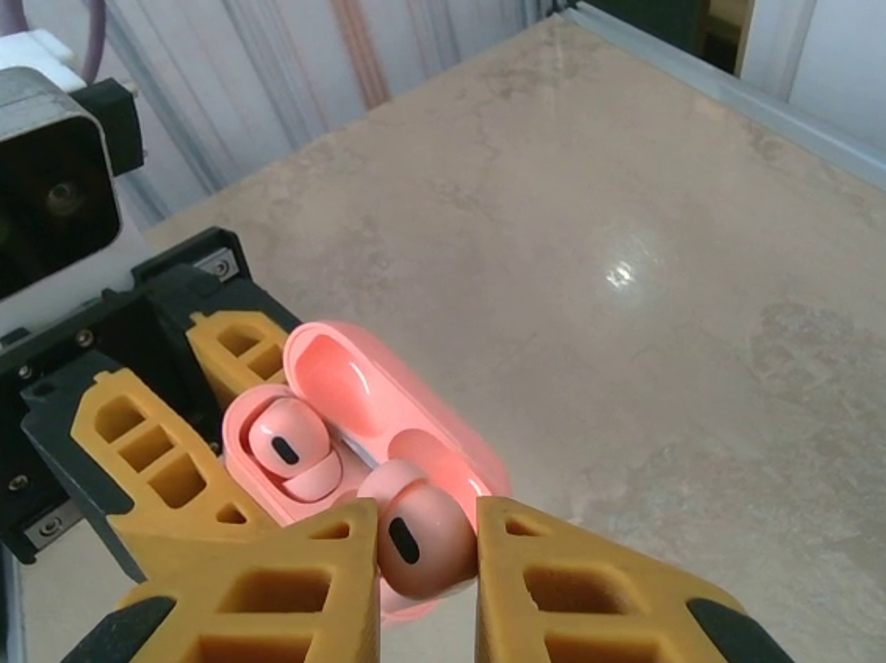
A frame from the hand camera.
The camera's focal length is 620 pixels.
how long is the thing, the earbud at column 290, row 435
Use a full sentence.

The length of the earbud at column 290, row 435 is about 0.9 in.

From the camera, how far is the earbud at column 290, row 435? Use a full sentence.

Seen from the camera, the earbud at column 290, row 435 lies at a depth of 4.9 in.

How wide does the hand have to open to take the earbud at column 290, row 435? Use a full sentence.

From the image, the width of the earbud at column 290, row 435 is estimated at 0.6 in.

